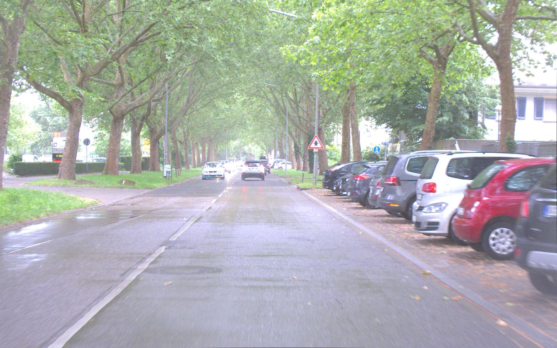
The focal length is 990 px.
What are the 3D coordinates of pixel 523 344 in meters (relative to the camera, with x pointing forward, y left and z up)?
(8.55, -2.13, -1.49)

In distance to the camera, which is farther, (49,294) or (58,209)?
(58,209)

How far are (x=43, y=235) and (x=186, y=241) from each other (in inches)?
136

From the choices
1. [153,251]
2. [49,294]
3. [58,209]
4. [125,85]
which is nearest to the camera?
[49,294]

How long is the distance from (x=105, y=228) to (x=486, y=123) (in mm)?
42993

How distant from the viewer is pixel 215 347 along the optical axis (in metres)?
8.37

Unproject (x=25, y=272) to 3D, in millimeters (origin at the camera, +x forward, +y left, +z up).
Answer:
(14011, 3539, -1425)

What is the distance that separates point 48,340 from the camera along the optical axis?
28.4ft

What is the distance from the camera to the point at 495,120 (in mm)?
65592

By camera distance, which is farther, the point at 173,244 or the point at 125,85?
the point at 125,85

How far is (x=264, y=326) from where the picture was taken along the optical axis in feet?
30.7

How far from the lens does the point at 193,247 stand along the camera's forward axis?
18.0 metres

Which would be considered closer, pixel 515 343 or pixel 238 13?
pixel 515 343

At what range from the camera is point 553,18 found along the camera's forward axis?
3862 cm

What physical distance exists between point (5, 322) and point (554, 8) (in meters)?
31.5

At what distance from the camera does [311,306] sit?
35.0 feet

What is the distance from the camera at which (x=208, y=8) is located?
4667 centimetres

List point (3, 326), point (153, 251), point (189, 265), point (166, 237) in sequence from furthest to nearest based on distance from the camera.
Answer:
point (166, 237), point (153, 251), point (189, 265), point (3, 326)

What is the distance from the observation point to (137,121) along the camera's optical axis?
79456 mm

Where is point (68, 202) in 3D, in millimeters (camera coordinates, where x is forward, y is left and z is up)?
(32671, 6837, -1044)

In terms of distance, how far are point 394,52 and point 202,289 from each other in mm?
23872

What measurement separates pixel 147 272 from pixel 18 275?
70.0 inches

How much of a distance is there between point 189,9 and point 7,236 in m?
33.1
